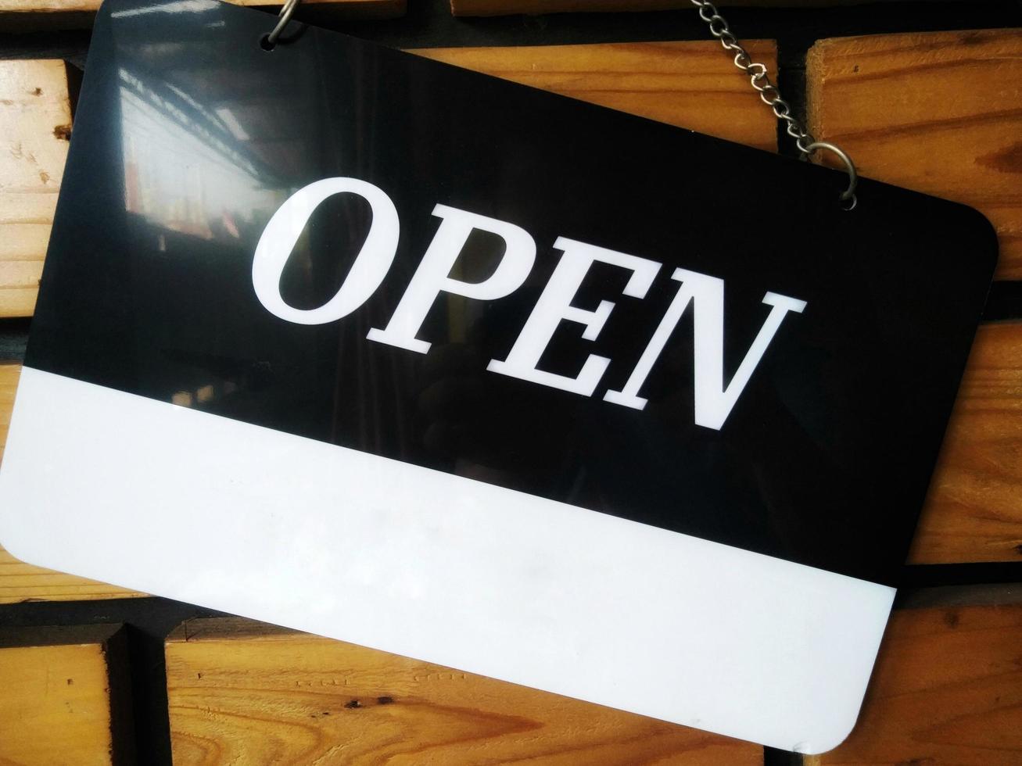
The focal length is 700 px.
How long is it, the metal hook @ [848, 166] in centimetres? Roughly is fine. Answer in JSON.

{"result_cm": 2}

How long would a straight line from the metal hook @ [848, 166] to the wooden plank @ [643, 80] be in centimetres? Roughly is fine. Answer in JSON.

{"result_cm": 6}

